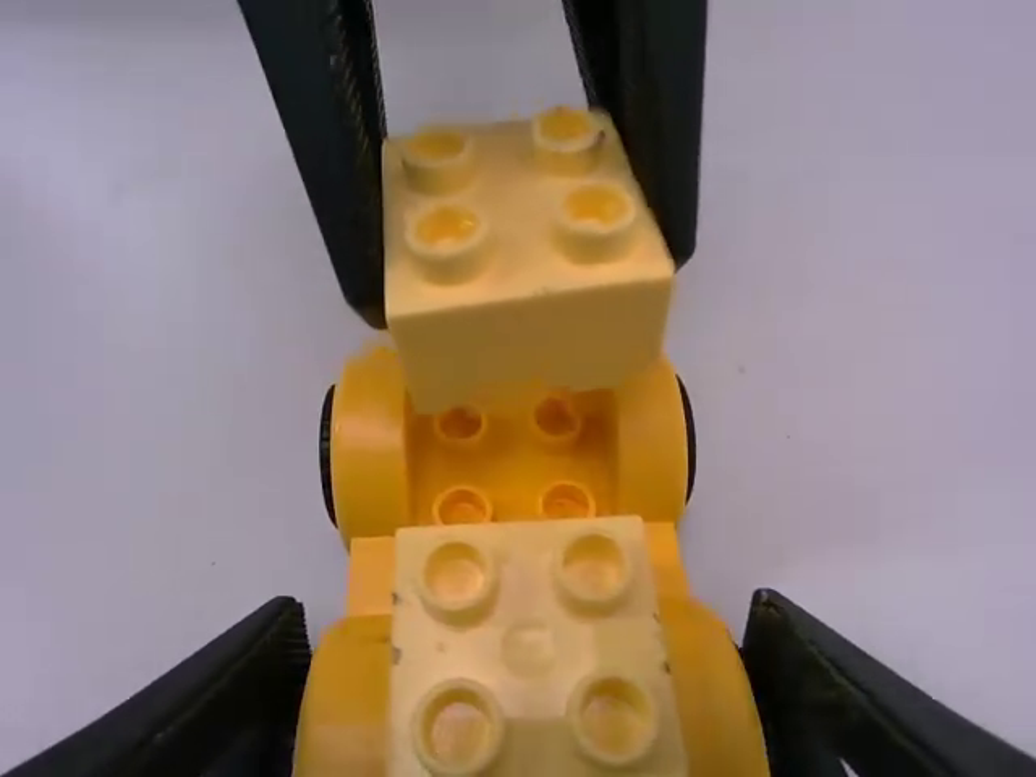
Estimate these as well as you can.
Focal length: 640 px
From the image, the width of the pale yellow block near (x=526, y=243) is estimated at 3.2 centimeters.
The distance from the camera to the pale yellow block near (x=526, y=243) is 7.4 centimeters.
